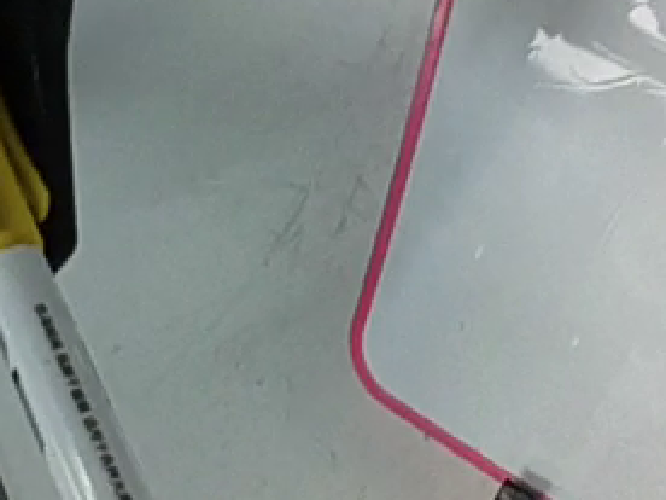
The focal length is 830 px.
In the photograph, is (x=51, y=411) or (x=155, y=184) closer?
(x=51, y=411)

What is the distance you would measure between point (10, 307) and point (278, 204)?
354 millimetres

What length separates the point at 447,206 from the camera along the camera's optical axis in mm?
302

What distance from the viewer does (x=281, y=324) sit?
0.406 meters

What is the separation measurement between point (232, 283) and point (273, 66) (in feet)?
0.545

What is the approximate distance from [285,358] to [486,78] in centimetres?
17.6

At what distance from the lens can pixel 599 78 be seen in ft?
0.837

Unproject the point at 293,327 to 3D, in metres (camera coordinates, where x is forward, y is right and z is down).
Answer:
(0.404, -0.019, 0.038)

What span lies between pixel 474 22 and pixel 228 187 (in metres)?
0.223

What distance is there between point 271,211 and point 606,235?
0.729ft

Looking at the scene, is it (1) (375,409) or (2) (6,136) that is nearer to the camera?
(2) (6,136)

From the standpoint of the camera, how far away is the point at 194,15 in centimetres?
57.2

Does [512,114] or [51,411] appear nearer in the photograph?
[51,411]

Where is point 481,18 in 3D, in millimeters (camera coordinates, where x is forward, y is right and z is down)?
(275, 52, -78)

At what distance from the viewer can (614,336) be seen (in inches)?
10.72

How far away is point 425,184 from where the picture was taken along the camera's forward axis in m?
0.305

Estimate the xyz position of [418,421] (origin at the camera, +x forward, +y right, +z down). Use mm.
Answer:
(331, 35, 69)

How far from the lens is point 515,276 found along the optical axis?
0.954ft

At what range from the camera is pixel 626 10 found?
0.244m

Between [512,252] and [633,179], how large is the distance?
0.052 m

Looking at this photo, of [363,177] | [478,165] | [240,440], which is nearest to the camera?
[478,165]

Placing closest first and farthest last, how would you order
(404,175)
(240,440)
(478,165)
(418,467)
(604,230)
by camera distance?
(604,230)
(478,165)
(404,175)
(418,467)
(240,440)

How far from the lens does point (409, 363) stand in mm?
329
